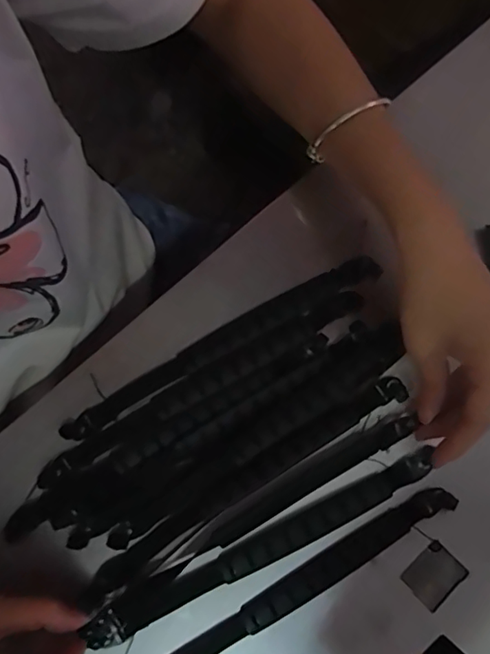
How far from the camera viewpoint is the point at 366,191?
31.6 cm

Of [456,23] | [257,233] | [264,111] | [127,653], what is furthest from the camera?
[264,111]

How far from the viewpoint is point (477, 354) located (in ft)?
0.922

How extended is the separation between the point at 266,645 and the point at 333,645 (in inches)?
1.61

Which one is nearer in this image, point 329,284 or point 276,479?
point 276,479

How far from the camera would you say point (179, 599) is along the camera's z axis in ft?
1.024

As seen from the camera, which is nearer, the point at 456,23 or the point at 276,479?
the point at 276,479

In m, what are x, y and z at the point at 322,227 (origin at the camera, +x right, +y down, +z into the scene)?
(0.059, -0.075, 0.409)

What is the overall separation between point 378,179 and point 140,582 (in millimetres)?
279

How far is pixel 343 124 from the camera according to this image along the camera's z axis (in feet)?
1.072

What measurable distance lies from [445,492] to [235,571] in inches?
5.49

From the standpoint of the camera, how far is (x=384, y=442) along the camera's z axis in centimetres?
33.1

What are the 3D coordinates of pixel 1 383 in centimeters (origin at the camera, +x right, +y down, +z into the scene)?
(-17.7, 4.2, 38.7)

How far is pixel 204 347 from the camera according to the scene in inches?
13.81

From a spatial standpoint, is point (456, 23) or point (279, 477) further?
point (456, 23)

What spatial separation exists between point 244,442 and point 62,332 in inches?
6.69

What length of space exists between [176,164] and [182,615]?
1.114 m

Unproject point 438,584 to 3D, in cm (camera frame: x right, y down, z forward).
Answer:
(12.0, 16.0, 31.7)

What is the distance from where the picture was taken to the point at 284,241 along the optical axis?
0.407 meters

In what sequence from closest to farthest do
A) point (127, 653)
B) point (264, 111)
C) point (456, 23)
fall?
point (127, 653) → point (456, 23) → point (264, 111)

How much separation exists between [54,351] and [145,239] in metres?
0.156

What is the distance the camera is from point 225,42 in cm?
36.9

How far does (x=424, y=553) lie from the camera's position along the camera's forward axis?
0.322 meters
